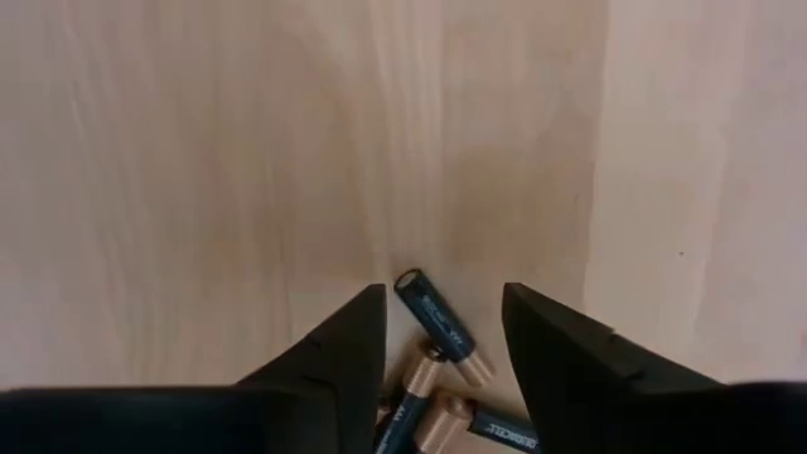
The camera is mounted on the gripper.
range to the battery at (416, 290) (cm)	12
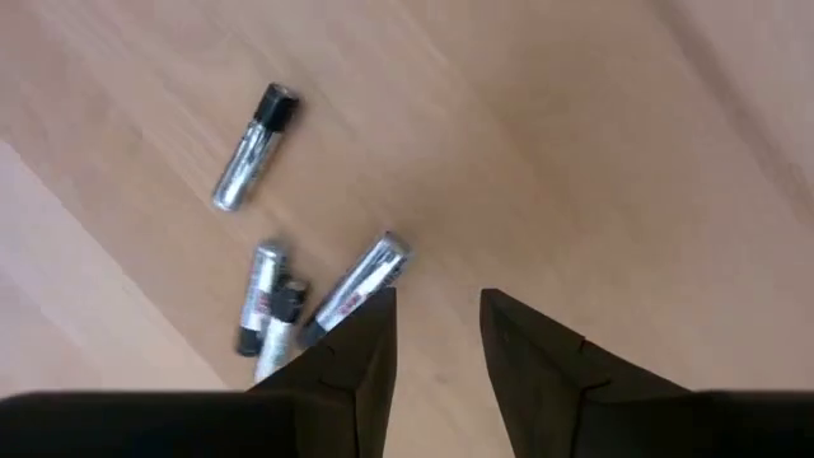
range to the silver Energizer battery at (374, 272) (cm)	13
